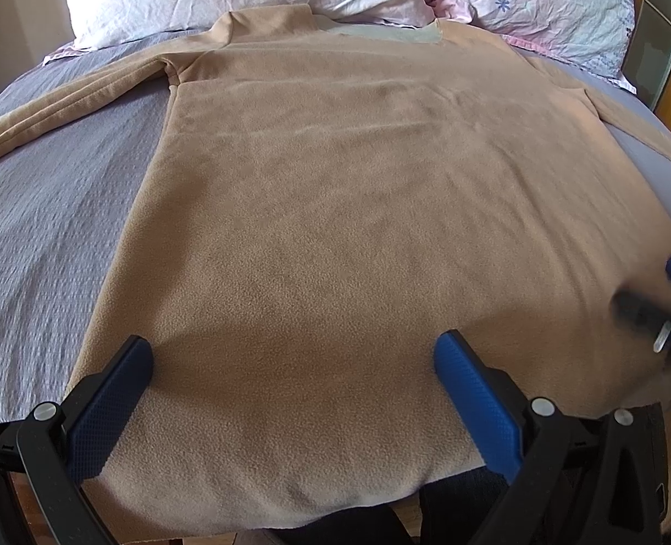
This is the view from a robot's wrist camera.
farther from camera: the grey-purple sheet at (10,247) than point (542,100)? True or false?
=> false
farther from camera: point (578,173) than point (375,398)? True or false?
=> true
farther from camera: point (279,112) than point (256,161)? True or false?
=> true
farther from camera: point (300,192) than point (99,429)? True or false?
=> true
How far would I have to move to get from the grey-purple sheet at (10,247) to point (279,112) in a straight line?
=> around 17.8 cm
